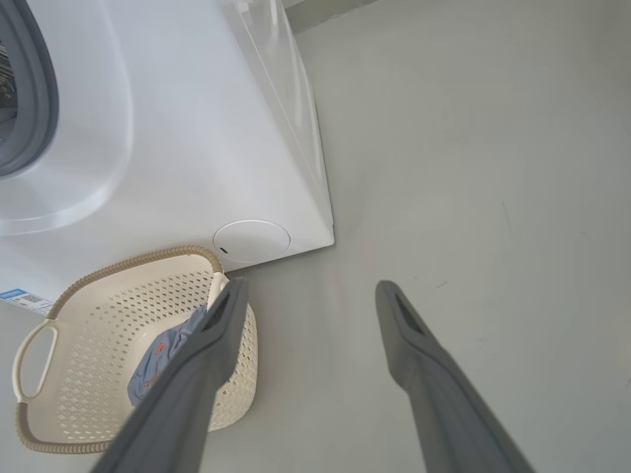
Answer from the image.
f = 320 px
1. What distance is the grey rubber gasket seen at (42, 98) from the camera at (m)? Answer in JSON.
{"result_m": 0.26}
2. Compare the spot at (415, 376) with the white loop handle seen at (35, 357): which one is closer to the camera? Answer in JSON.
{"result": "spot at (415, 376)"}
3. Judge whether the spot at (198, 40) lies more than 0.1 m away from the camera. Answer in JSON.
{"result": true}
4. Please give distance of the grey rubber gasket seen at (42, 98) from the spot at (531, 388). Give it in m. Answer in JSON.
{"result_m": 0.53}
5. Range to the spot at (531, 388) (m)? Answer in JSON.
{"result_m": 0.33}
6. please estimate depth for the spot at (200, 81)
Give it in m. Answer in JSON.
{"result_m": 0.25}
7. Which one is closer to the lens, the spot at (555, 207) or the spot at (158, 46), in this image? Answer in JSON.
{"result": "spot at (158, 46)"}
